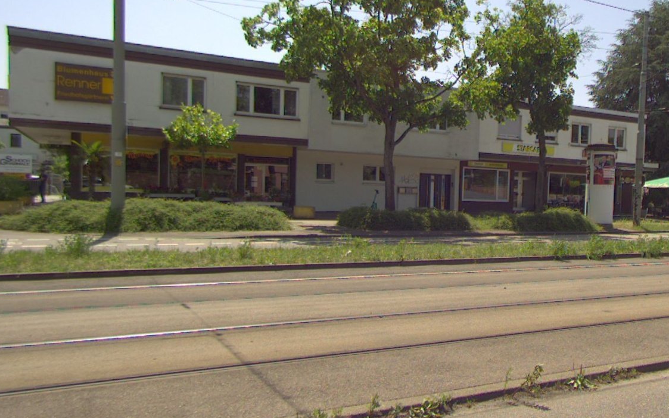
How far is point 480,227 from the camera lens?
22997 millimetres

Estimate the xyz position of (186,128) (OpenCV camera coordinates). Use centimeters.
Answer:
(-581, -310, 2477)

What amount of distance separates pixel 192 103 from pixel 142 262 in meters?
18.2

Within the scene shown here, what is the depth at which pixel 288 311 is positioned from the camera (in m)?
7.32

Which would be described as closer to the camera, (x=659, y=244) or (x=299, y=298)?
(x=299, y=298)

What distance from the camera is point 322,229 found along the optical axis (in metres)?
20.4

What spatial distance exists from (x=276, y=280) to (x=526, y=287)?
4.05 m

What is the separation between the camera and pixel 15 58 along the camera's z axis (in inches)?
986

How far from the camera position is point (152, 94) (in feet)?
88.2

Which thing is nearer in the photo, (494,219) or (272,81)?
(494,219)

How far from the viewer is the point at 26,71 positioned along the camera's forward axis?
25223 mm

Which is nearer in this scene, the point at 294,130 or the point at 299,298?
the point at 299,298

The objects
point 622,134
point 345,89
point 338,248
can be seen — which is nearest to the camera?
point 338,248

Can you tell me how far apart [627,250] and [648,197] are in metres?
29.1

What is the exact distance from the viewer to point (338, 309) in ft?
24.9

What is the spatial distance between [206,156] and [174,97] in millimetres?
3299

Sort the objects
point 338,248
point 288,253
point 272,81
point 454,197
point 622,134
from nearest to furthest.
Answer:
point 288,253 < point 338,248 < point 272,81 < point 454,197 < point 622,134

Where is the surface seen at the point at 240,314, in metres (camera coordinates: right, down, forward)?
(-1.09, 1.21, 7.26)

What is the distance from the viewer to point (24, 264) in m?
9.97

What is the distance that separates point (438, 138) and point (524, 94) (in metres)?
7.40

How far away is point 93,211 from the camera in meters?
19.6

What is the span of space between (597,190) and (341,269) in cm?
2140

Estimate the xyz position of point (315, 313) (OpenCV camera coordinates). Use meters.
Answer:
(-0.21, 1.24, 7.36)
